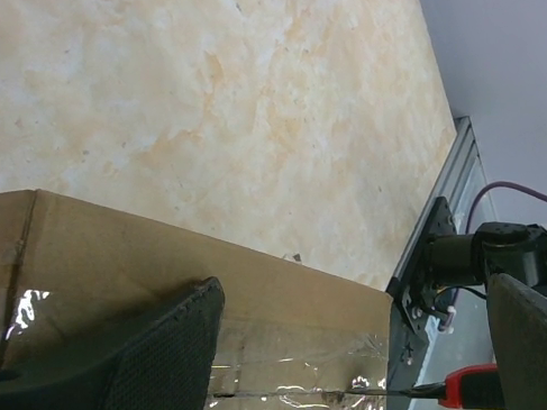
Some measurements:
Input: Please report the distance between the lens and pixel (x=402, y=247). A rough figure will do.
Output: 54 centimetres.
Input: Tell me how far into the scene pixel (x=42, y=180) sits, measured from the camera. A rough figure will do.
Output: 24 centimetres.
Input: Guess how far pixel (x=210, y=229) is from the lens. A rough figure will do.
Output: 32 centimetres.
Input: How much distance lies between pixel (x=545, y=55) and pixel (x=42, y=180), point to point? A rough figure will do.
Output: 66 centimetres.
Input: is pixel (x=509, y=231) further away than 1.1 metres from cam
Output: Nope.
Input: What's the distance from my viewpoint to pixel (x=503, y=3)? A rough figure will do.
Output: 63 centimetres.
